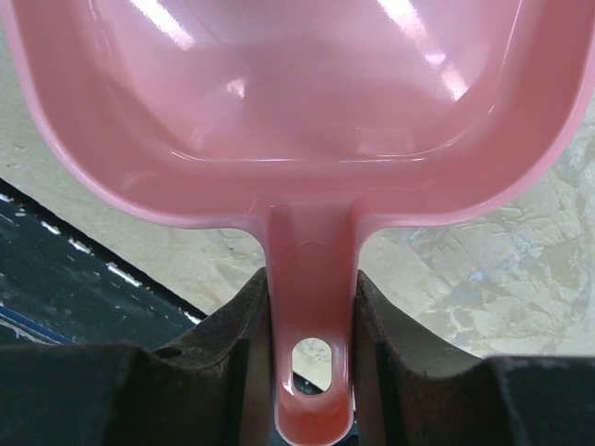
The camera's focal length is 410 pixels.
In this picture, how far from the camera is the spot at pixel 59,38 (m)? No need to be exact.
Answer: 0.11 metres
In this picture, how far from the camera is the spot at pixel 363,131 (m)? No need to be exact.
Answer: 0.13 metres
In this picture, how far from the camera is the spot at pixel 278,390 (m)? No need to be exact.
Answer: 0.12 metres
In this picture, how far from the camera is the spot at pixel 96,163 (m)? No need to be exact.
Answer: 0.11 metres
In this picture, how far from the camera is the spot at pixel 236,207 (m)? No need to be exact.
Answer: 0.11 metres
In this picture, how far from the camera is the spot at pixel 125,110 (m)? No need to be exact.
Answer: 0.13 metres
